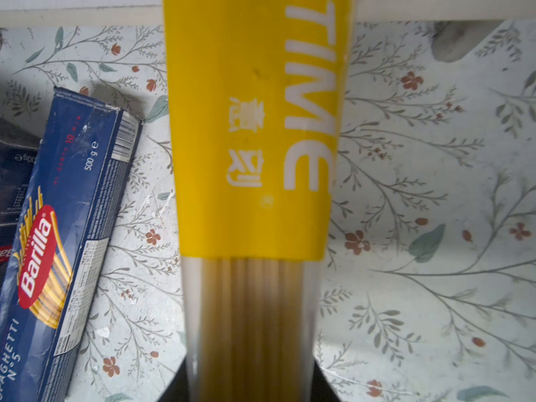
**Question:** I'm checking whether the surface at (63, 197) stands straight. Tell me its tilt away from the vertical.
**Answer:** About 79°

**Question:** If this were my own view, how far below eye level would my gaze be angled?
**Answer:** About 84°

